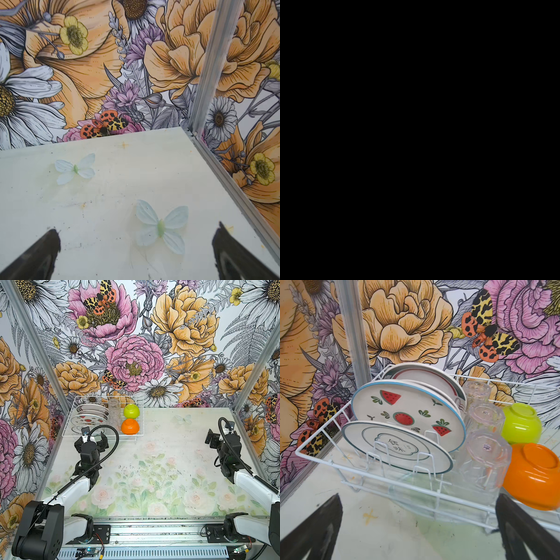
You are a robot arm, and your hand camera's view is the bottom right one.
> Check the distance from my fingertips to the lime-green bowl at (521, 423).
0.345 m.
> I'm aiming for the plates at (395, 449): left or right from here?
Left.
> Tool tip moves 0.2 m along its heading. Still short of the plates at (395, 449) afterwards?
No.
